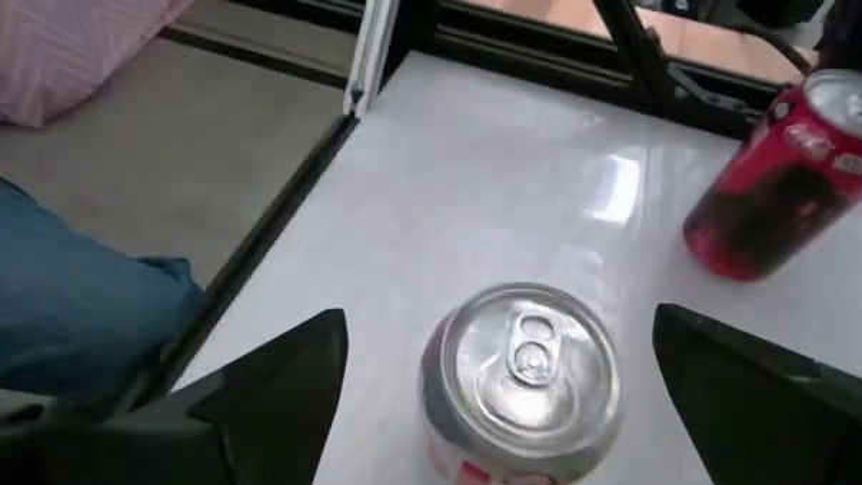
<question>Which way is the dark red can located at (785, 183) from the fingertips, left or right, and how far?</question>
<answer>Around 16.5 cm to the right.</answer>
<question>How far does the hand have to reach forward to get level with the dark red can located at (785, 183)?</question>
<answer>It's 14.9 cm.</answer>
